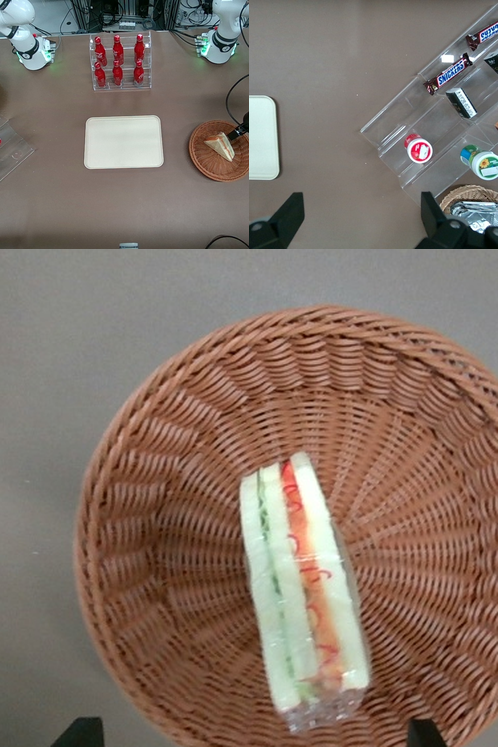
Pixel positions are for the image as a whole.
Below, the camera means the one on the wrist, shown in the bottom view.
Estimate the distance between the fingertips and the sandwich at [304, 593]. Distance is 10.7 cm.
